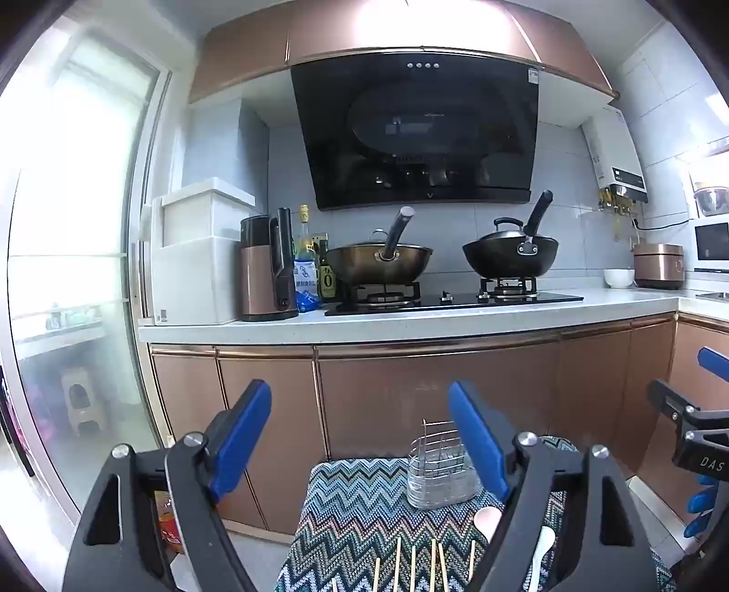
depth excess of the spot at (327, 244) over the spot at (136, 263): 34.4 cm
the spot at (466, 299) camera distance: 76.7 cm
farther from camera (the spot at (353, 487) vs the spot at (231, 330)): the spot at (231, 330)
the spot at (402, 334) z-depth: 55.3 cm
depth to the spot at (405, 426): 58.4 cm
